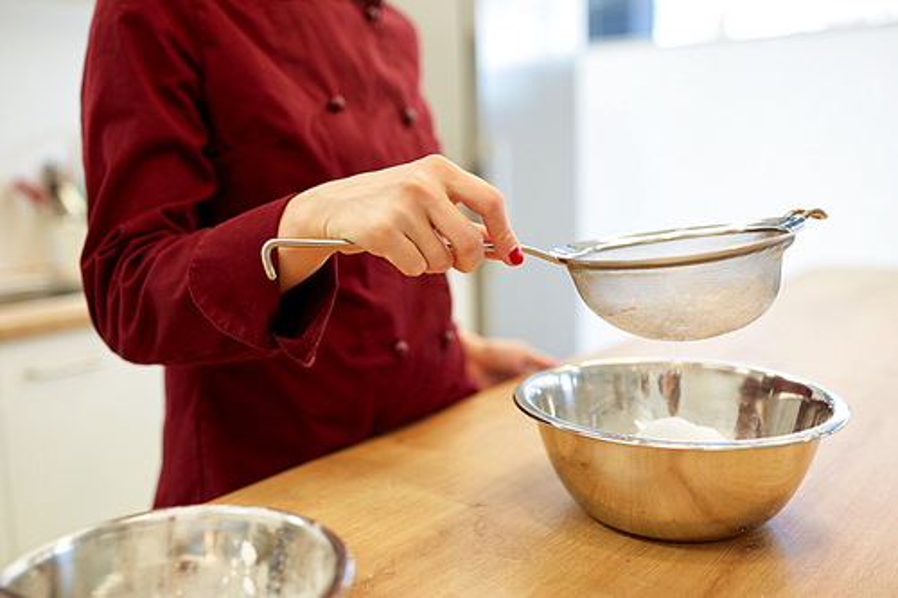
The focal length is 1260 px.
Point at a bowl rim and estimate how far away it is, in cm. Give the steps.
Pixel: (686, 444)
Edge pixels: (514, 397), (848, 419)
Apparent size = √((848 - 514)² + (419 - 397)²) = 335 px
Physical size ≈ 20.2 cm
Depth = focal length · physical size / apparent size = 1260 · 20.2 / 335 = 76.0 cm
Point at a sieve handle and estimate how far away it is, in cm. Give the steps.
Pixel: (349, 246)
Edge pixels: (263, 250), (561, 261)
Apparent size = √((561 - 263)² + (261 - 250)²) = 298 px
Physical size ≈ 17.7 cm
Depth = focal length · physical size / apparent size = 1260 · 17.7 / 298 = 74.8 cm
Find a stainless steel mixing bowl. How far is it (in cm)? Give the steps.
Pixel: (679, 467)
Edge pixels: (543, 435), (816, 449)
Apparent size = √((816 - 543)² + (449 - 435)²) = 273 px
Physical size ≈ 16.8 cm
Depth = focal length · physical size / apparent size = 1260 · 16.8 / 273 = 77.5 cm
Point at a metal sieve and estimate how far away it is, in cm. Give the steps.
Pixel: (661, 273)
Edge pixels: (263, 263), (780, 273)
Apparent size = √((780 - 263)² + (273 - 263)²) = 517 px
Physical size ≈ 34.6 cm
Depth = focal length · physical size / apparent size = 1260 · 34.6 / 517 = 84.3 cm
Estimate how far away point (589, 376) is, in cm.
89.1
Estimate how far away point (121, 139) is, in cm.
87.1
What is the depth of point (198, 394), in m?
0.968
